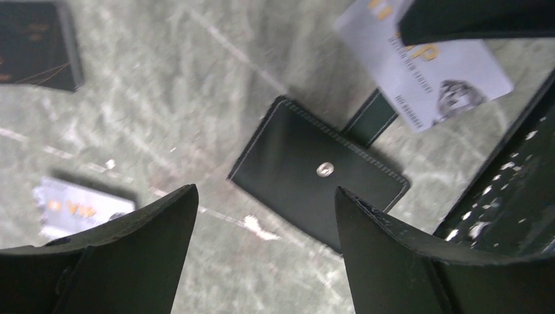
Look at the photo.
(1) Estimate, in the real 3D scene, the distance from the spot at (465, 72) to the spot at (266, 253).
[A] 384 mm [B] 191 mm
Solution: B
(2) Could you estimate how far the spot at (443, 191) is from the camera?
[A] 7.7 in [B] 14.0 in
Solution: A
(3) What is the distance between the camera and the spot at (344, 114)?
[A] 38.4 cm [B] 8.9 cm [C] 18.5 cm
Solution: C
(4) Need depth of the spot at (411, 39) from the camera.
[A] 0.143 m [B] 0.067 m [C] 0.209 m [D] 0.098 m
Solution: A
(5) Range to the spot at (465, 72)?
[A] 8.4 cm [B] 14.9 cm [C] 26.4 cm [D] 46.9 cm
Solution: B
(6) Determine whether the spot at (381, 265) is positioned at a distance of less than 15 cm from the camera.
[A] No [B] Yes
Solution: B
